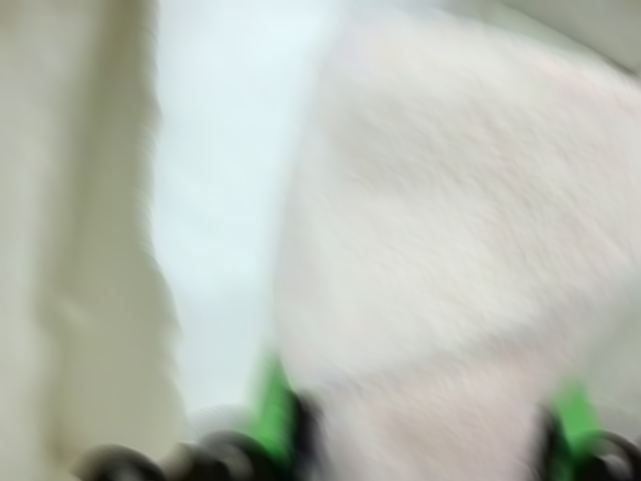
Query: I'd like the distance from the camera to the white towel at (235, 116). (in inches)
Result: 5.8 in
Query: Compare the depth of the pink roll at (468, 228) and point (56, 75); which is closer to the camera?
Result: the pink roll at (468, 228)
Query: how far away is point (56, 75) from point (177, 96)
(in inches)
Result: 2.3 in
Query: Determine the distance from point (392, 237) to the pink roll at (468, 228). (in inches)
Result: 0.5 in
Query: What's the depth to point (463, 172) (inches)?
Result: 4.3 in
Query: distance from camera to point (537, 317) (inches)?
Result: 4.2 in
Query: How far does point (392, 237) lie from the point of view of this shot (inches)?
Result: 4.4 in
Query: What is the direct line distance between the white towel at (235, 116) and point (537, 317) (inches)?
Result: 3.1 in
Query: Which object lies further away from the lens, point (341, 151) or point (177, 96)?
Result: point (177, 96)
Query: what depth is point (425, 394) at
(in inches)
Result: 4.5 in
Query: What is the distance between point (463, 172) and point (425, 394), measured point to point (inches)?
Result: 1.5 in
